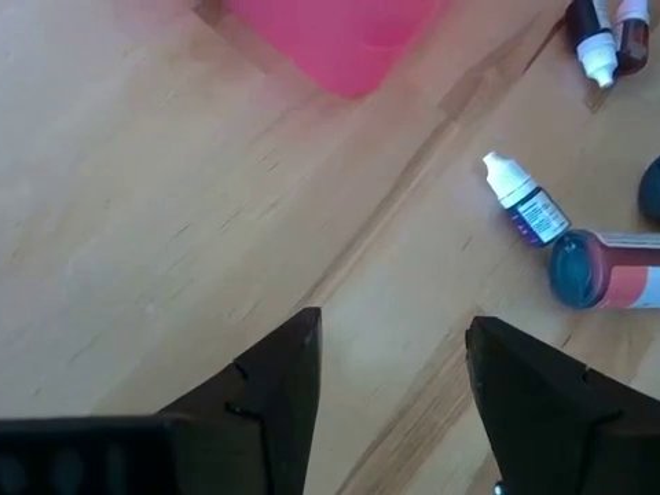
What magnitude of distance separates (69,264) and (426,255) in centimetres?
13.7

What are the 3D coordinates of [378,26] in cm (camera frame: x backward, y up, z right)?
(-14.3, 7.1, 1.6)

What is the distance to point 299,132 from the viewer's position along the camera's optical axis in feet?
0.627

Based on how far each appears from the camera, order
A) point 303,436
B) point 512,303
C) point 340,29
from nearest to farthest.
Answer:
1. point 303,436
2. point 340,29
3. point 512,303

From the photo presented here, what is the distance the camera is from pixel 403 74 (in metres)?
0.208

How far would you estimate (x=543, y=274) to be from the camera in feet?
0.654

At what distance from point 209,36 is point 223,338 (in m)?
0.127

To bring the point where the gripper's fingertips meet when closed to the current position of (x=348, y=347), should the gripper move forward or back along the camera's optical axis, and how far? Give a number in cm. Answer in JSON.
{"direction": "forward", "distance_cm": 6.7}

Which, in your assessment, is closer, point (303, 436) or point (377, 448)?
point (303, 436)

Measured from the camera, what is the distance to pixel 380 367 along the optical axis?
0.176 m

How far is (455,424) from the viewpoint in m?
0.177

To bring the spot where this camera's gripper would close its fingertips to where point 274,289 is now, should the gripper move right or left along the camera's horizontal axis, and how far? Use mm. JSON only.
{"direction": "left", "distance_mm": 38}

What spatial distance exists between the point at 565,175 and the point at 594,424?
0.187m

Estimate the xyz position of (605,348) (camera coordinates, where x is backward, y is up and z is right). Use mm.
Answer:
(-197, -47, 128)

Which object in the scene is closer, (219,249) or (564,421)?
(564,421)

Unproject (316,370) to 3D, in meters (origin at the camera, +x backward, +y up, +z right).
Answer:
(-0.094, -0.026, -0.003)

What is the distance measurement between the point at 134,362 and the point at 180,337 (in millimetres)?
17

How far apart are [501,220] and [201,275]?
133 millimetres

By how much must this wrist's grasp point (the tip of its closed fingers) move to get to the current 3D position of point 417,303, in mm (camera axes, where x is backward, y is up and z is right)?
(-76, -3, 20)

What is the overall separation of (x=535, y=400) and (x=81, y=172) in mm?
170

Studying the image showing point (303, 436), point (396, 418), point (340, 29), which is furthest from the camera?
point (396, 418)

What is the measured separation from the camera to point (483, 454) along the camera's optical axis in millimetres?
176

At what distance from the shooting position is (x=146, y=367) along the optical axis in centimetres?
16.1

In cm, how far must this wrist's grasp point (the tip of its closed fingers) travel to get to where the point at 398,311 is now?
7.5

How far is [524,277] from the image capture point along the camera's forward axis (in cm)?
19.7

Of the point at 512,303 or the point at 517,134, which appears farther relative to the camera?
the point at 517,134

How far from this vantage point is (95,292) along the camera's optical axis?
0.536 feet
